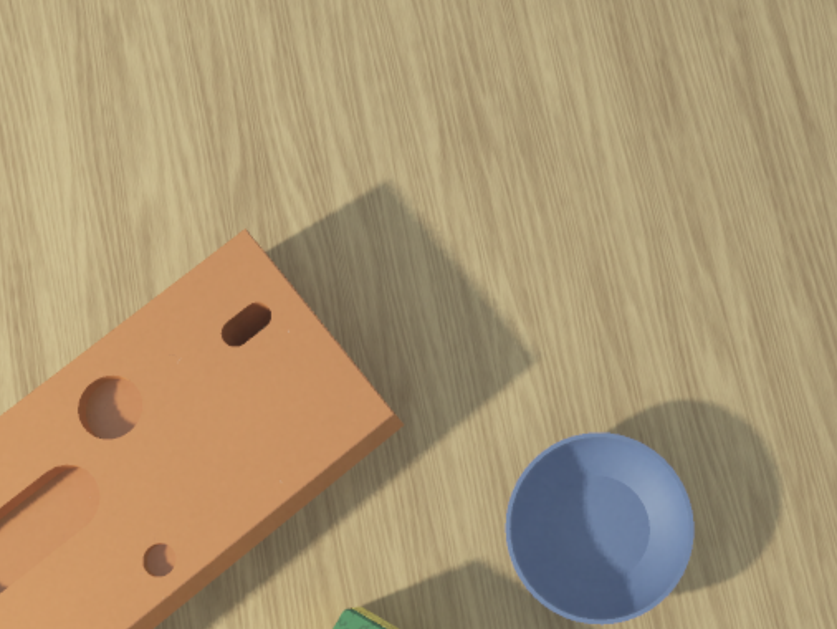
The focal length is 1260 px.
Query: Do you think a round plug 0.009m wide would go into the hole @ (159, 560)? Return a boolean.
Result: True
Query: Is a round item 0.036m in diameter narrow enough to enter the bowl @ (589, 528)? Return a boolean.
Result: True
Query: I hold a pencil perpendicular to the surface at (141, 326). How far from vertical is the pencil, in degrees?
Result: 0
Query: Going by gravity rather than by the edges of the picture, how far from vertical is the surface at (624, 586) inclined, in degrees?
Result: 55
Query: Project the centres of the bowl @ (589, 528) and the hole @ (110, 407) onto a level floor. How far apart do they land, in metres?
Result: 0.214
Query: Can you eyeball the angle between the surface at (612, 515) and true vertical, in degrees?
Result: 90
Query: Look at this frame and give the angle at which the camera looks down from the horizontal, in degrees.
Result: 77
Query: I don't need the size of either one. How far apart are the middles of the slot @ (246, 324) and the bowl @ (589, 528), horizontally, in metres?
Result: 0.175
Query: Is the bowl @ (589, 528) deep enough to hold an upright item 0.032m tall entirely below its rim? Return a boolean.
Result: False
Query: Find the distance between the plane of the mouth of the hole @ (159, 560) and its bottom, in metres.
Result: 0.006
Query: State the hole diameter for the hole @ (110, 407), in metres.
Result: 0.027
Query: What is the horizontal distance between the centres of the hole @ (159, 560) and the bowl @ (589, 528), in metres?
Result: 0.184
